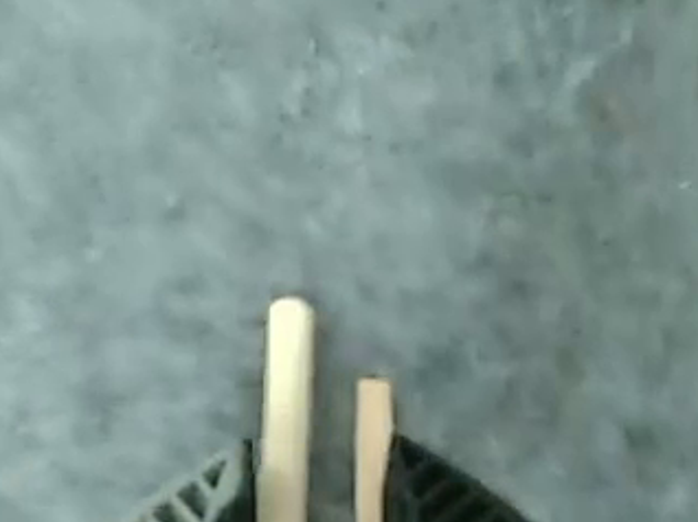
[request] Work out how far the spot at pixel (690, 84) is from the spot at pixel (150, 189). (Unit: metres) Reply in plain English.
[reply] Roughly 0.076 m in a straight line.
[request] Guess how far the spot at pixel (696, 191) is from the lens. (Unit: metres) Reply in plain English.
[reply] About 0.138 m from the camera.
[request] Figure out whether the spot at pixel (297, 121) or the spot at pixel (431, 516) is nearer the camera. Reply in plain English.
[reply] The spot at pixel (431, 516).
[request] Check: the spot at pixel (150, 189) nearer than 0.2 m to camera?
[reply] yes
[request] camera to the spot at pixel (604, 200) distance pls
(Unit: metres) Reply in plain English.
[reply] Looks like 0.137 m.
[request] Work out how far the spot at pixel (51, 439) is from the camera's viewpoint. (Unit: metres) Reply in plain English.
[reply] The camera is 0.127 m from the spot at pixel (51, 439).
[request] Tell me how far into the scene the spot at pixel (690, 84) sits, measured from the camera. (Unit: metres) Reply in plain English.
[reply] The camera is 0.139 m from the spot at pixel (690, 84).
